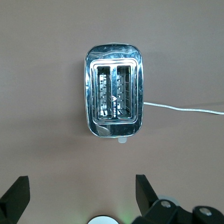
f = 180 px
(1) From where the fingers are now, what move reaches the toaster near column 114, row 91? Give all three directions. Give it in centimeters. Tell me briefly.
Solution: Travel 6.6 cm right, 7.8 cm up and 33.0 cm forward.
